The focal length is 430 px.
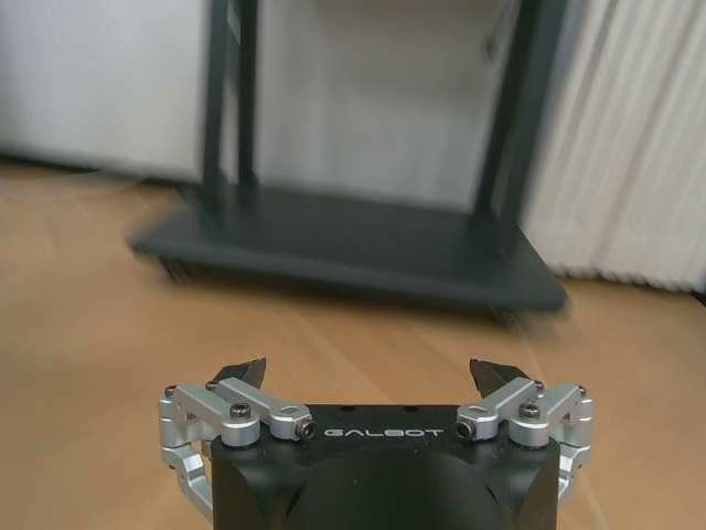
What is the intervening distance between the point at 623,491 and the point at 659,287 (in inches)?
25.54

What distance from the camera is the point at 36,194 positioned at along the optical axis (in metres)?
1.010

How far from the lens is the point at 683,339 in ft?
2.445

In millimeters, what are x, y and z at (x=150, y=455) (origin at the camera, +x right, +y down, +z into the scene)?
(-192, 181, 419)

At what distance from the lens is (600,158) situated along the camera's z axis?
31.54 inches

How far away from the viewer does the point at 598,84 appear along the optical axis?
2.484ft

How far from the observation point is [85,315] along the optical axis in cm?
60.9

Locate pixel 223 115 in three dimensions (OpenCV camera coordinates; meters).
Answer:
(-0.208, -0.258, 0.722)

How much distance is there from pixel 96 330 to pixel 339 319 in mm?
340

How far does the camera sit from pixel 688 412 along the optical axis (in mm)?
572

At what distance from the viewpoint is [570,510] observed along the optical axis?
0.418 meters

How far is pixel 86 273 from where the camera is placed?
0.715 meters

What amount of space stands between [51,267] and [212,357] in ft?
1.224

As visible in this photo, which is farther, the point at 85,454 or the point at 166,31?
the point at 166,31

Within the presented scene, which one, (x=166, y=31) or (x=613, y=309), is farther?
(x=166, y=31)

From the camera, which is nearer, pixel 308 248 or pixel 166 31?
pixel 308 248

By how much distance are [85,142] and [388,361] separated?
1005mm

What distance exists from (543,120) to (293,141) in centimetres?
56.1

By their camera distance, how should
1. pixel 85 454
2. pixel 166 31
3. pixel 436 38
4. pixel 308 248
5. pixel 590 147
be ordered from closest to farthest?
pixel 85 454, pixel 308 248, pixel 590 147, pixel 436 38, pixel 166 31

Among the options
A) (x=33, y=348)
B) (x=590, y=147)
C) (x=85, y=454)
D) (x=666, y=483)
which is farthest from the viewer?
(x=590, y=147)

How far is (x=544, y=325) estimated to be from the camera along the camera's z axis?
0.726m

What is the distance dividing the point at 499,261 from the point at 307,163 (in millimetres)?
528

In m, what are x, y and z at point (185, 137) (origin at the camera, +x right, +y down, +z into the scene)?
(-0.399, -0.325, 1.061)
